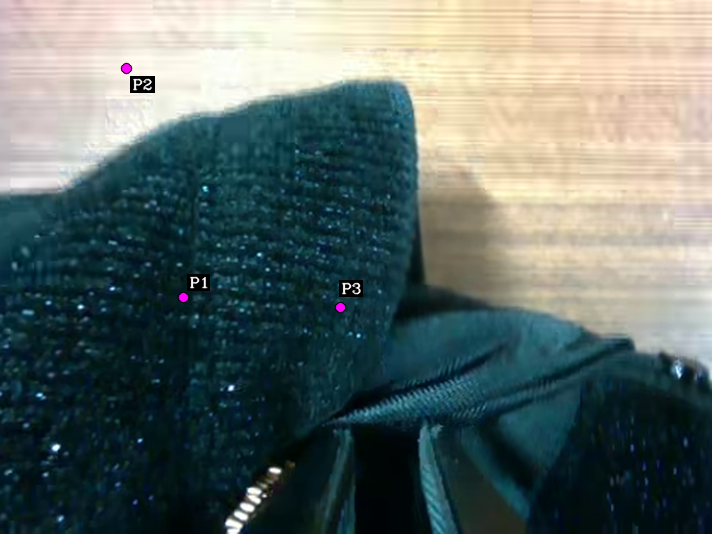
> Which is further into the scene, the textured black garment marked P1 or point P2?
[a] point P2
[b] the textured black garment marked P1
[a] point P2
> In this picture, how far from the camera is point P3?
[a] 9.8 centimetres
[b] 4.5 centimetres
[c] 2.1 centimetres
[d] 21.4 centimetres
[a] 9.8 centimetres
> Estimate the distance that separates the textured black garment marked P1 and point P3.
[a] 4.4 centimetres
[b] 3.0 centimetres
[b] 3.0 centimetres
